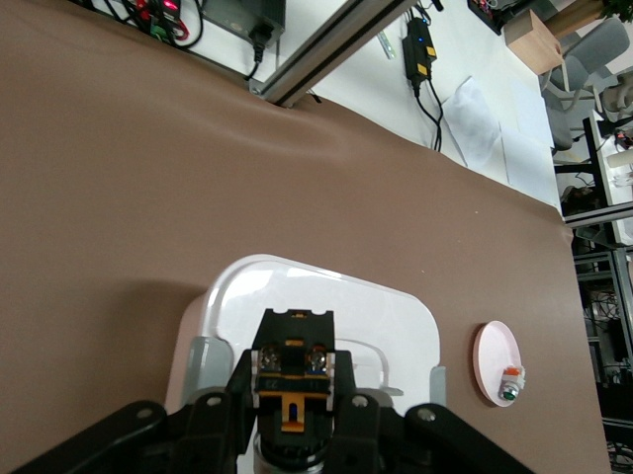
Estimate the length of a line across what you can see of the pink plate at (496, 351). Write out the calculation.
True size: about 17.6 cm
Edge pixels: (497, 321), (497, 404)
Apparent size = 404 - 321 = 83 px
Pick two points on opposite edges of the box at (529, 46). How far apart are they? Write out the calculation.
True size: about 13.8 cm
Edge pixels: (518, 57), (549, 30)
Apparent size = sqrt((549 - 518)^2 + (57 - 30)^2) = 41 px
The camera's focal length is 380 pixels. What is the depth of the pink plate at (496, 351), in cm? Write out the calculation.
Distance from the camera = focal length * true size / apparent size = 380 * 17.6 / 83 = 80.6 cm
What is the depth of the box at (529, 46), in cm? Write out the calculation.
Distance from the camera = focal length * true size / apparent size = 380 * 13.8 / 41 = 127.9 cm
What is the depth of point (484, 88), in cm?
113.3
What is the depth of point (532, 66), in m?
1.419
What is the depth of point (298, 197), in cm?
60.1
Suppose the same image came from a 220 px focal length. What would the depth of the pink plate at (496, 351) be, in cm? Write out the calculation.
Distance from the camera = focal length * true size / apparent size = 220 * 17.6 / 83 = 46.7 cm
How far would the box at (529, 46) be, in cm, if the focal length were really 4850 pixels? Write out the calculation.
Distance from the camera = focal length * true size / apparent size = 4850 * 13.8 / 41 = 1632.4 cm
